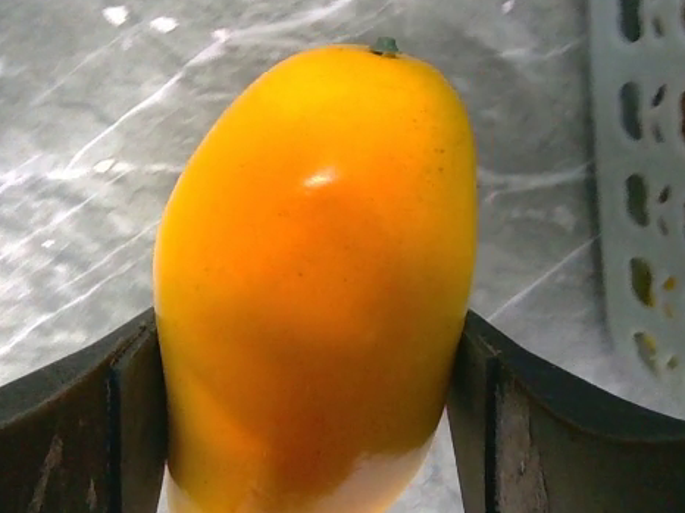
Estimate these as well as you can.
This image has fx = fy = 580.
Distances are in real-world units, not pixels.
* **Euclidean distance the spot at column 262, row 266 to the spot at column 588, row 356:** 13.0 cm
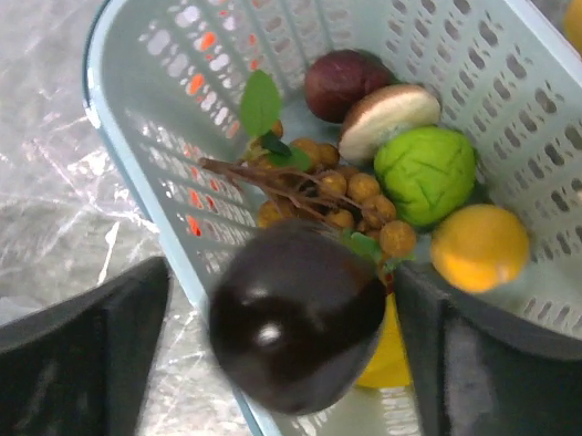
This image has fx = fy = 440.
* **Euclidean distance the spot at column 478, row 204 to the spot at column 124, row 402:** 27.2 cm
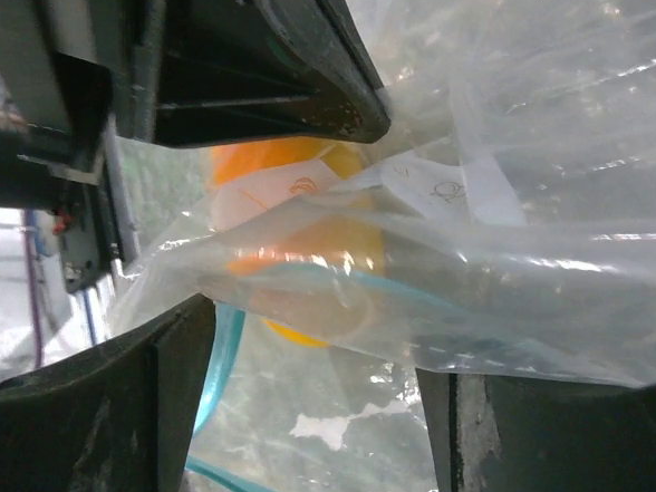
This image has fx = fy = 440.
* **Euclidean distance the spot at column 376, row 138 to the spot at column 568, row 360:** 10.1 cm
